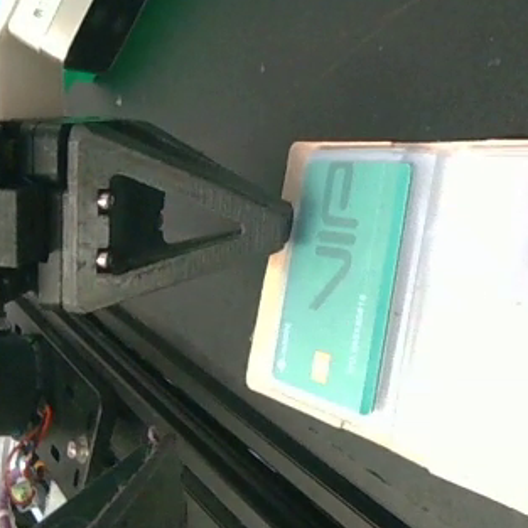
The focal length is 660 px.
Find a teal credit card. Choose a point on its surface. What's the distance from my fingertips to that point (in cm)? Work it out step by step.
Where the fingertips would meet: pixel (361, 476), depth ≈ 9.6 cm
Teal credit card: pixel (355, 201), depth ≈ 23.7 cm
Ahead = object depth − fingertip depth = 23.7 − 9.6 = 14.1 cm
Right of the fingertips ≈ 0.2 cm
Down from the fingertips ≈ -4.9 cm
Distance = √(ahead² + right² + down²) = √(14.1² + 0.2² + (-4.9)²) = 14.9 cm
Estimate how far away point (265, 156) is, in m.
0.299
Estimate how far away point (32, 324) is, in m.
0.448
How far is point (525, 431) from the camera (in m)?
0.180
